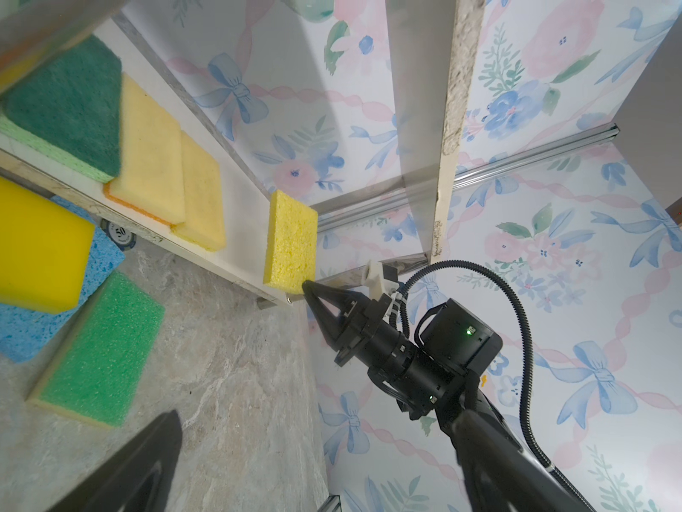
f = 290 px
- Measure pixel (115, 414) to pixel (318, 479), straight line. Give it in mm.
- Roughly 548 millimeters in a straight line.
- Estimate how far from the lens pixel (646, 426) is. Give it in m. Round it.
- Around 0.64 meters.
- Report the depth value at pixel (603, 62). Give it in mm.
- Approximately 705 millimeters.
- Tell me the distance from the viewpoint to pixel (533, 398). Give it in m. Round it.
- Close to 0.70 meters.
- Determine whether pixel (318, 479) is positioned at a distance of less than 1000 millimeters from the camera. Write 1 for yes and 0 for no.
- 1
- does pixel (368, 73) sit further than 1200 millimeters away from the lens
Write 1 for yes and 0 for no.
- 0
